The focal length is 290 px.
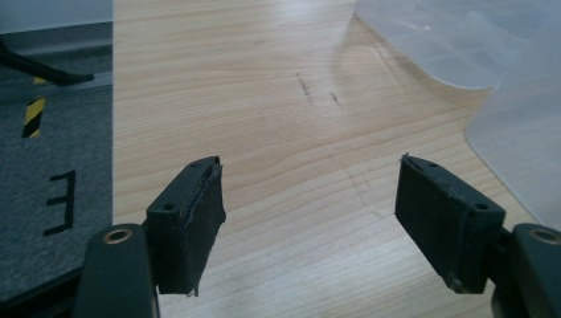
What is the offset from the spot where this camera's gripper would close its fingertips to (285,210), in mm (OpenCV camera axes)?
(-7, 24, 63)

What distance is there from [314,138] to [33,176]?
102.8 centimetres

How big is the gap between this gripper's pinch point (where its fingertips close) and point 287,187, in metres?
0.074

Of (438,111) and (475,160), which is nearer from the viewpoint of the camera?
(475,160)

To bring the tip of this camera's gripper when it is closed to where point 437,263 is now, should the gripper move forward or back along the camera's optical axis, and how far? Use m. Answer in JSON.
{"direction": "back", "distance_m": 0.032}

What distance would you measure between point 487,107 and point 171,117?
0.743 ft

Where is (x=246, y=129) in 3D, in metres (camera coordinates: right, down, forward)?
(-0.025, -0.022, 0.213)

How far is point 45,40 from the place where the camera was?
1229mm

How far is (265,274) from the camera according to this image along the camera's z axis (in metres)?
0.154

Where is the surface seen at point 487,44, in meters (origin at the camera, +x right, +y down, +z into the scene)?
(0.217, -0.121, 0.299)

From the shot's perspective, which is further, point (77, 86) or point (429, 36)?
point (77, 86)

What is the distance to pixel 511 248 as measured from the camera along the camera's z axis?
6.4 centimetres

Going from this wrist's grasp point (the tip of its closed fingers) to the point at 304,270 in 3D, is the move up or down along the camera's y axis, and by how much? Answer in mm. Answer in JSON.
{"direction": "down", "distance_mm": 53}

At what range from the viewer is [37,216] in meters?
0.804

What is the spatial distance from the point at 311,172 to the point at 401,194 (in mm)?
91

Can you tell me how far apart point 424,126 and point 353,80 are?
71mm

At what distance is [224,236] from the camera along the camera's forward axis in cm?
16.5

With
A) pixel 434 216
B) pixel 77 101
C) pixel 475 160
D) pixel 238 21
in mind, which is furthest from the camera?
pixel 77 101

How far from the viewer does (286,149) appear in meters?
0.204

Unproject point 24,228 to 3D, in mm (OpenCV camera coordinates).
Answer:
(-705, 191, 784)

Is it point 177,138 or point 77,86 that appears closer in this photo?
point 177,138

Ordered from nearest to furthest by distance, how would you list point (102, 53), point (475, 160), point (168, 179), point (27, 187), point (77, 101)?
point (168, 179) → point (475, 160) → point (27, 187) → point (77, 101) → point (102, 53)

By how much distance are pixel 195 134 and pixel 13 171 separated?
1020 millimetres

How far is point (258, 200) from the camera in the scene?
0.588 ft

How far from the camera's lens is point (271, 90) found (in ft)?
0.784

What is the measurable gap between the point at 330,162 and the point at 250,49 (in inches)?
5.61

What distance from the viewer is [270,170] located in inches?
7.61
